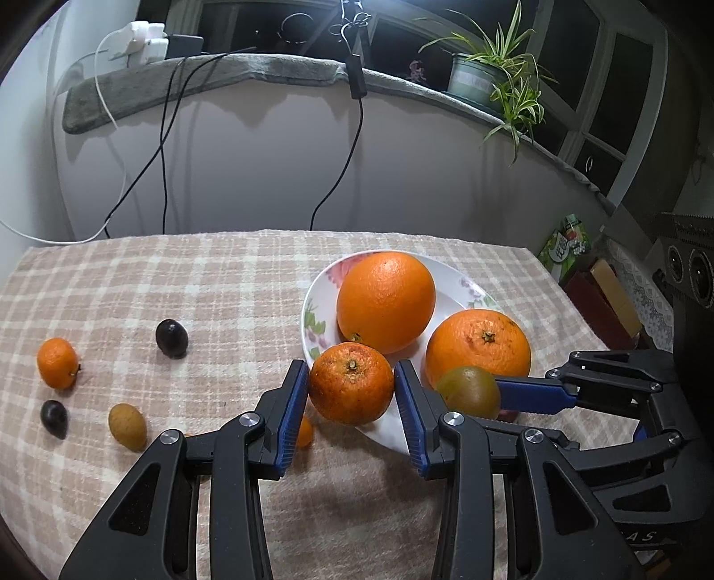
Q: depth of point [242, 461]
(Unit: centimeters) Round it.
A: 6 centimeters.
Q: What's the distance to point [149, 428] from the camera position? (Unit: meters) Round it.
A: 0.12 meters.
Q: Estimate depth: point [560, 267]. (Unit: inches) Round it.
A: 26 inches.
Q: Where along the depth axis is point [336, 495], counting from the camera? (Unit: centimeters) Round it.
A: 12 centimeters.
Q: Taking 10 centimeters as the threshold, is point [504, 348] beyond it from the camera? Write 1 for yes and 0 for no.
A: 1
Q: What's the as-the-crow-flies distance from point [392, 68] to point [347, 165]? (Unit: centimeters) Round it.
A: 84 centimeters.
